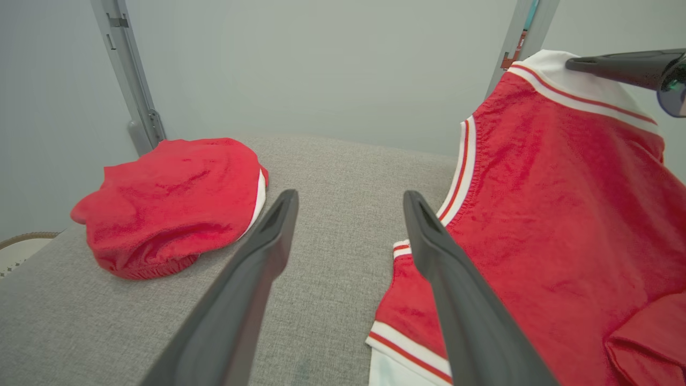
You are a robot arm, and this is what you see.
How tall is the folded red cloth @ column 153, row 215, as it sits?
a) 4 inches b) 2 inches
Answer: b)
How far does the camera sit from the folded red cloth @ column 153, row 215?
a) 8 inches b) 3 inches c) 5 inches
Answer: a)
